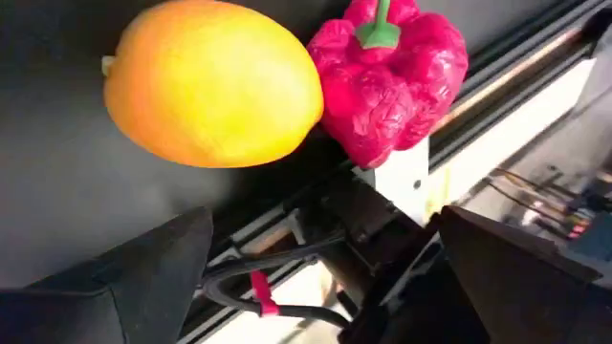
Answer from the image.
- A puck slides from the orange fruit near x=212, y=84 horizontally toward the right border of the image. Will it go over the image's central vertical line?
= yes
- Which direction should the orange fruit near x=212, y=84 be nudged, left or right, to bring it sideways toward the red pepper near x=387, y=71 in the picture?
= right
